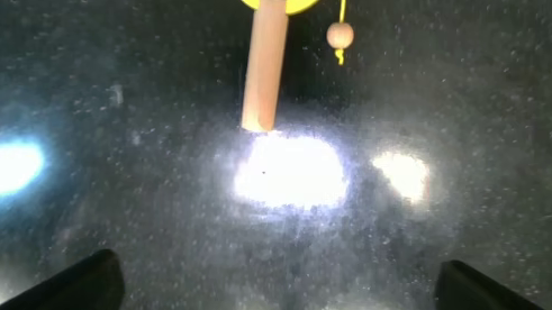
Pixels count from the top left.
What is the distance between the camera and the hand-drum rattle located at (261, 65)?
Looks like 15.0 centimetres.
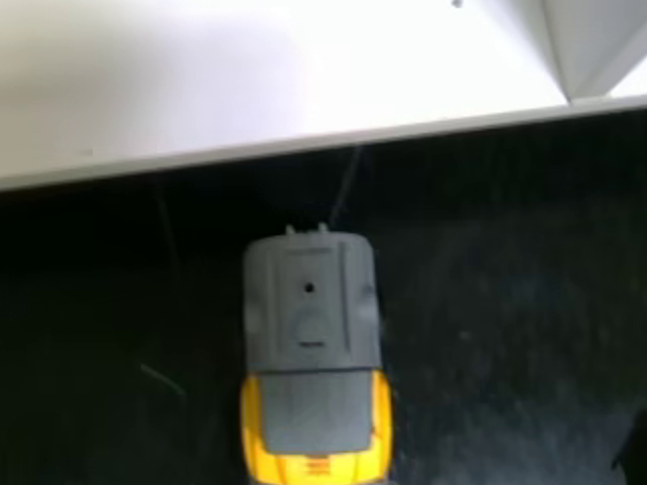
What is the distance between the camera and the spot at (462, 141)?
Looks like 32.2 centimetres.
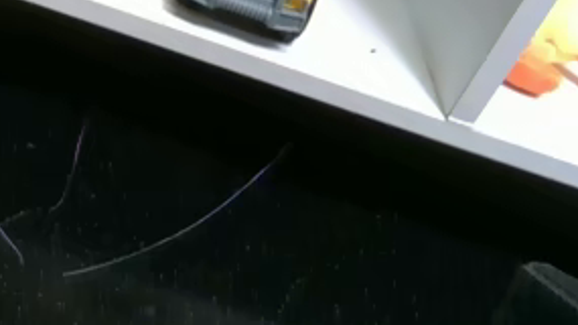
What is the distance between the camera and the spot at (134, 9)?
Looks like 29.2 centimetres.
